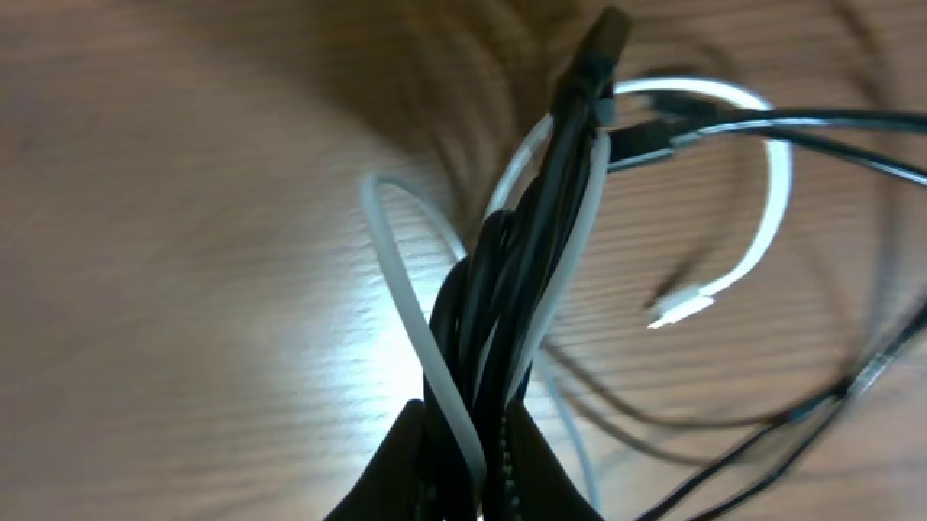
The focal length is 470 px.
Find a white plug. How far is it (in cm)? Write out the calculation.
Pixel: (687, 301)
Edge pixels: (653, 316), (705, 294)
Span in the image = √((705 − 653)² + (316 − 294)²) = 56 px
True span ≈ 2.2 cm
Distance = focal length × true span ÷ span in the image = 470 × 2.2 ÷ 56 = 18.5 cm
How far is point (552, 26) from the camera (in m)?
0.15
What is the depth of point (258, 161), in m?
0.15
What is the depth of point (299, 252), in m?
0.16
